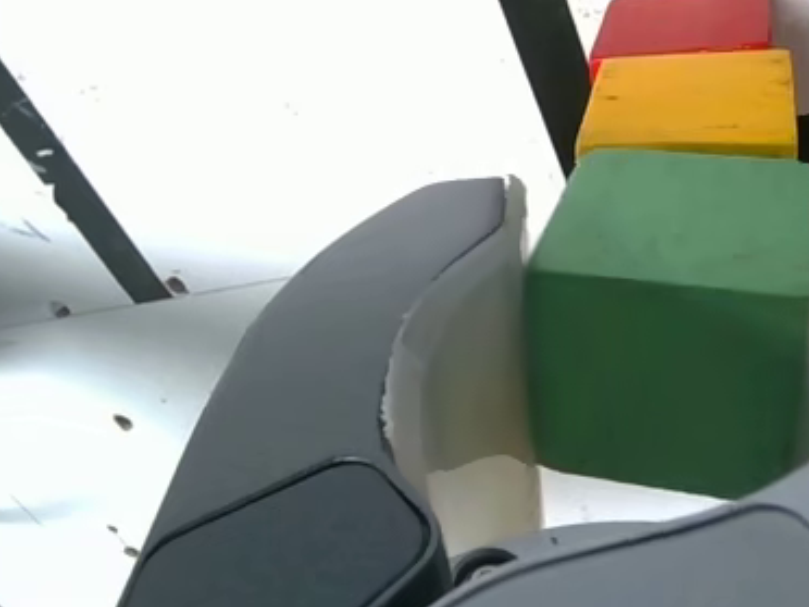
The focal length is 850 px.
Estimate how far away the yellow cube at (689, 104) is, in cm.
15.4
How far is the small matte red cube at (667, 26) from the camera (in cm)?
19.6
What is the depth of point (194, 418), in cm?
37.6
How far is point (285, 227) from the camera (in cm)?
29.6
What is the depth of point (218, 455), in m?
0.078
